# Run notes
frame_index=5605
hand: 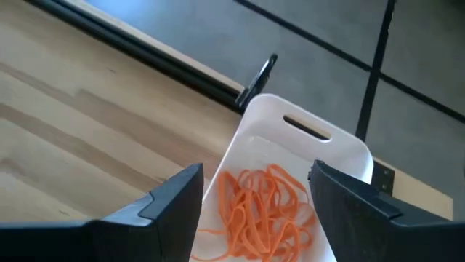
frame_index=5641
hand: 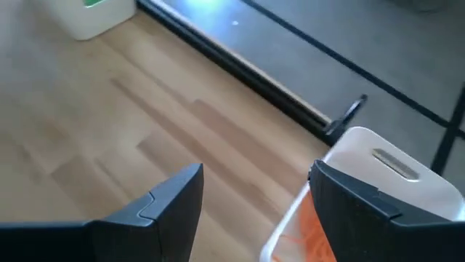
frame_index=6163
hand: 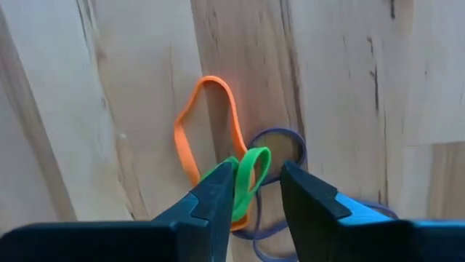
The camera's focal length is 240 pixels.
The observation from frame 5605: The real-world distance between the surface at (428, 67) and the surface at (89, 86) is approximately 2389 mm.
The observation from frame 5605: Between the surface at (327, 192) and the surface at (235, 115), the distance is 236 mm.
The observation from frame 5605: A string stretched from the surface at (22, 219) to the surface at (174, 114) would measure 179 mm.
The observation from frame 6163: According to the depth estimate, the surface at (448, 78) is 96 mm from the camera.
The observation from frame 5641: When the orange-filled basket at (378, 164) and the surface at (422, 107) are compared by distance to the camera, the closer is the orange-filled basket at (378, 164).
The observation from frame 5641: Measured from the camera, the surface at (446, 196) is 253 mm away.
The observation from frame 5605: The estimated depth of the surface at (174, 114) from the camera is 296 mm.
